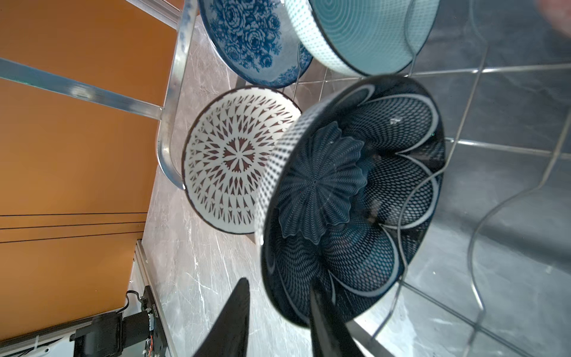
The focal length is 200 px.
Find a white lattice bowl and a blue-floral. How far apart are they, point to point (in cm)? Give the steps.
White lattice bowl: at (235, 157), depth ≈ 19.6 cm
Blue-floral: at (250, 40), depth ≈ 20.9 cm
Offset in the image plane ≈ 11.6 cm
Depth offset = 20.9 - 19.6 = 1.3 cm
Straight-line distance = √(offset in the image plane² + depth offset²) = √(11.6² + 1.3²) = 11.7 cm
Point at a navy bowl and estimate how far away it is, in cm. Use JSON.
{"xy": [349, 197], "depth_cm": 13.9}
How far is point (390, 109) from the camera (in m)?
0.100
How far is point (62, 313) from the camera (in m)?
0.663
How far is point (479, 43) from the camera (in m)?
0.144
